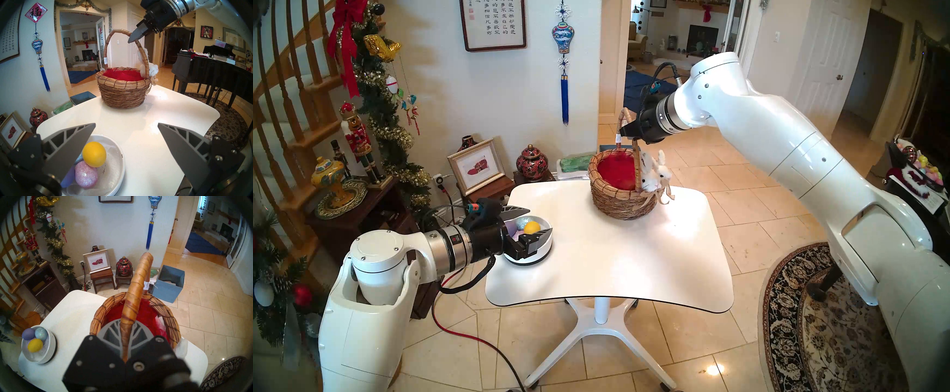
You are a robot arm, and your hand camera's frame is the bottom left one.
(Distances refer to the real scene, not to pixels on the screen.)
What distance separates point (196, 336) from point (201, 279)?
1243mm

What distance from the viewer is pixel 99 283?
139.4cm

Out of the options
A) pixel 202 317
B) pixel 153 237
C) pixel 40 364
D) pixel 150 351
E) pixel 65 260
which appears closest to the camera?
pixel 150 351

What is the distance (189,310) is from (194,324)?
0.664 feet

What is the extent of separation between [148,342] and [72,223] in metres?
1.39

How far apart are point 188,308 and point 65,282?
5.932 ft

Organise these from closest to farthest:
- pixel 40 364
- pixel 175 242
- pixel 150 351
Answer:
1. pixel 150 351
2. pixel 40 364
3. pixel 175 242

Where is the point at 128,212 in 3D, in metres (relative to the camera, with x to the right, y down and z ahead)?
(0.045, -0.898, 0.957)

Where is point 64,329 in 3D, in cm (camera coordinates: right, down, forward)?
(-23.4, 14.1, 34.7)

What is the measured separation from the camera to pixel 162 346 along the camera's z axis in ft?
0.23

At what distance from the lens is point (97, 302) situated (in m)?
0.43

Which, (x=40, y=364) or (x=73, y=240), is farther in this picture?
(x=73, y=240)

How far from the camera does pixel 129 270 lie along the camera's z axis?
126.3cm

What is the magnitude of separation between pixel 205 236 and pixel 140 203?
15.440ft

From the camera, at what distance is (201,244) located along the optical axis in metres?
2.85

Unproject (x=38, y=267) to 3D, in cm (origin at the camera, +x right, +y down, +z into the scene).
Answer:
(-80.4, -24.3, 77.3)

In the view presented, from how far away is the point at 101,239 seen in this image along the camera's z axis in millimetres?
1200

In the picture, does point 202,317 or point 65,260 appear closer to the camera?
point 65,260

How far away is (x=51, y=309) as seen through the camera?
1.03 m

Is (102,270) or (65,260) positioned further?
(102,270)

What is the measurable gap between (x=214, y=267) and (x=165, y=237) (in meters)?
1.99

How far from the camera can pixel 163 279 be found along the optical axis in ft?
5.03

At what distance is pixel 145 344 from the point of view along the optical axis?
73 millimetres
